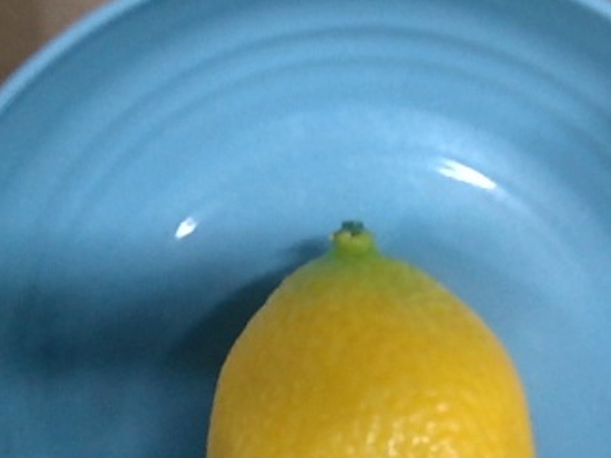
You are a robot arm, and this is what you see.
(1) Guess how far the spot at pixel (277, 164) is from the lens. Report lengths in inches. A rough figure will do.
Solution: 6 inches.
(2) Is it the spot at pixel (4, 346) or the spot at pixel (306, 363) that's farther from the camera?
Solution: The spot at pixel (4, 346).
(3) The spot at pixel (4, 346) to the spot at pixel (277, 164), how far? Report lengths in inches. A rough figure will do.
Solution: 3 inches.
